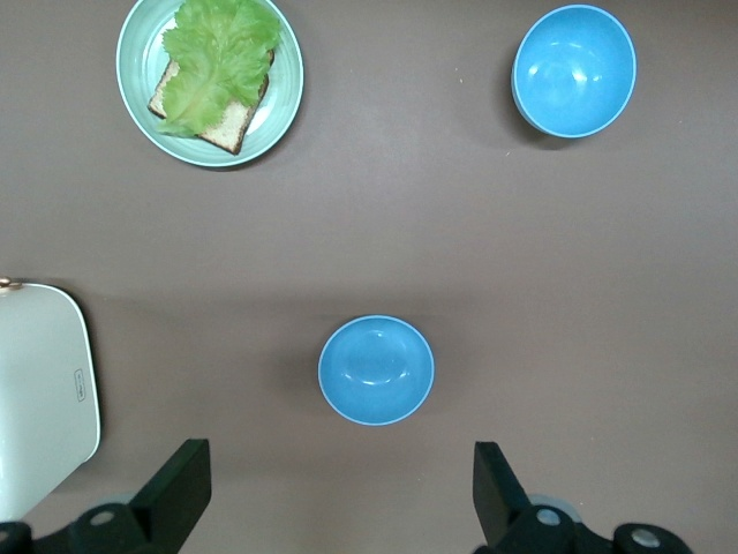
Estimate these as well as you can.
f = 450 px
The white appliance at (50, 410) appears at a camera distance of 46.1 centimetres.
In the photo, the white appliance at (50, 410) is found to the left of the gripper.
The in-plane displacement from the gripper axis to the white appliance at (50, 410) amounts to 32.6 centimetres to the left and 9.7 centimetres down.
